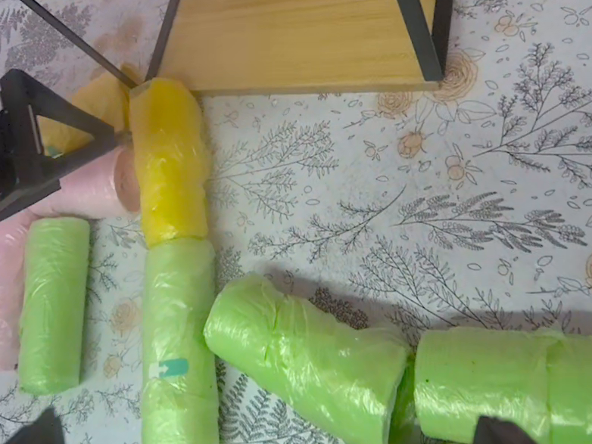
**The light green roll seen at <57, 249> width? Report lengths in m. Digits only.**
0.049

**Give the true size of the yellow roll seen at <173, 155> along its longest axis. Report lengths in m. Digits only.**
0.135

**How broad is the yellow roll seen at <173, 155>? Report lengths in m. Digits only.**
0.062

